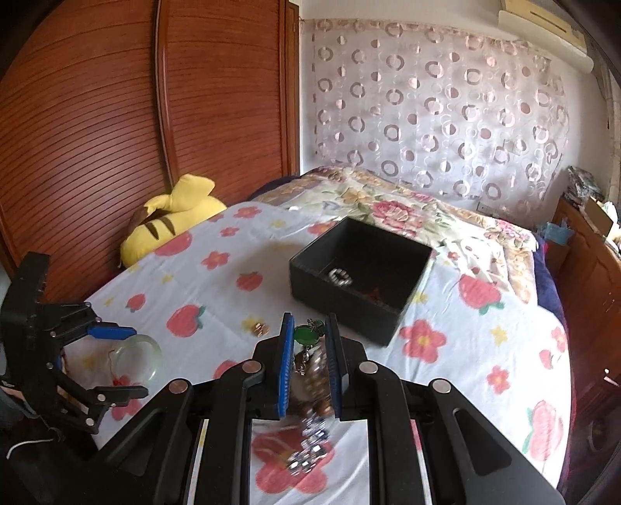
In this image, the depth of the open black box located at (361, 280) is roughly 303 millimetres.
distance from the green charm located at (305, 336) to the open black box located at (361, 280) is roughly 196 millimetres
The distance between the camera and the green charm located at (305, 336) comes out to 121 millimetres.
The distance from the camera to the spot at pixel (146, 293) is 288 millimetres.
Between the spot at pixel (377, 101) and the spot at pixel (326, 367), the object deeper in the scene is the spot at pixel (377, 101).
